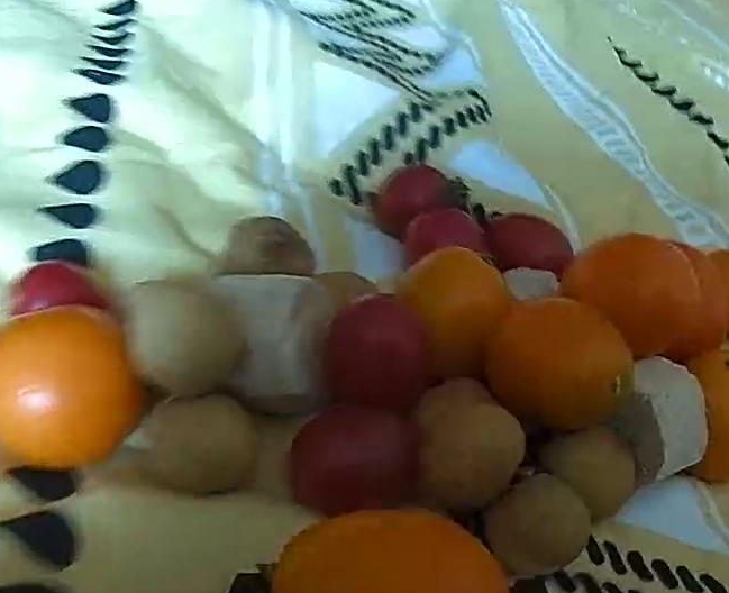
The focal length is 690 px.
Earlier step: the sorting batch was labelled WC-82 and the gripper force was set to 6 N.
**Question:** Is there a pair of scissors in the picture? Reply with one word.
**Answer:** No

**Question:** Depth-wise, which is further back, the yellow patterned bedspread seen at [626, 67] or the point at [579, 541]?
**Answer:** The yellow patterned bedspread seen at [626, 67] is further.

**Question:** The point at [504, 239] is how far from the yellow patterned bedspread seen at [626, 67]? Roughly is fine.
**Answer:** 0.24 m or so.

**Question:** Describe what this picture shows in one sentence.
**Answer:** A slightly blurry view of round orange, red and brown produce and a few whitish pieces piled on a pale yellow patterned cloth.

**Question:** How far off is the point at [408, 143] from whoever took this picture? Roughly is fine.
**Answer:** Roughly 0.25 m.

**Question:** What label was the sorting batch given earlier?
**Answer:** WC-82

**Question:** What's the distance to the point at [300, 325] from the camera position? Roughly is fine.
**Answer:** It's roughly 0.15 m from the lens.

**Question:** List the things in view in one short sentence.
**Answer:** There are round orange items, round red items, round brown items, some whitish pieces and a patterned cloth.

